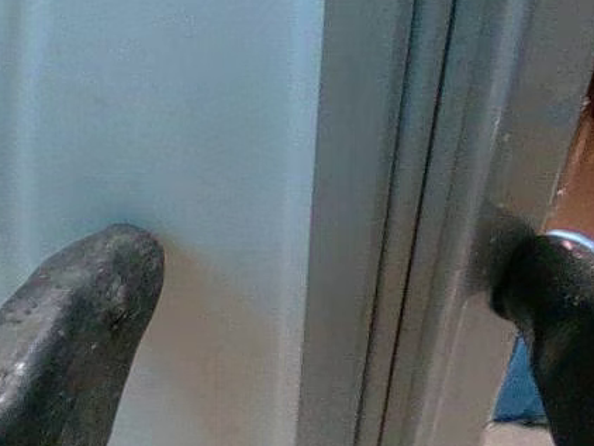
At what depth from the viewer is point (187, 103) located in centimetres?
9.5

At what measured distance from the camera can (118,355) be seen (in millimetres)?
80

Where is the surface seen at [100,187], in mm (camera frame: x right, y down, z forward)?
(-36, -6, 102)

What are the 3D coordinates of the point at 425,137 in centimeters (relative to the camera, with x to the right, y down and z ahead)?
(2.1, -1.4, 9.2)

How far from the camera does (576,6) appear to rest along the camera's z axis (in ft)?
0.281

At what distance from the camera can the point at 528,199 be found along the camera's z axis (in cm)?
9.9

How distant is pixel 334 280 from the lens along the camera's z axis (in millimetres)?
103

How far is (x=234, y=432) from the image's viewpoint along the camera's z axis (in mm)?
123

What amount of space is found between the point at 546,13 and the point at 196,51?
2.13 inches

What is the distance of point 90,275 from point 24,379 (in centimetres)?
2.1

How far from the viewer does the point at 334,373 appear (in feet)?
0.373

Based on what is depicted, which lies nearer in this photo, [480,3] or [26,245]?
[480,3]

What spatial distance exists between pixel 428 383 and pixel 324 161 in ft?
0.170

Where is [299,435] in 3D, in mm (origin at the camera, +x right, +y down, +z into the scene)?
(0, 46, 120)

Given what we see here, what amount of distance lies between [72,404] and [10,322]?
0.040ft

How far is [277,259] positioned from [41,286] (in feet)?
0.141

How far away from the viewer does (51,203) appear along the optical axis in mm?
105

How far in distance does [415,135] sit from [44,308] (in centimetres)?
6.1

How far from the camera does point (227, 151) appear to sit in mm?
97
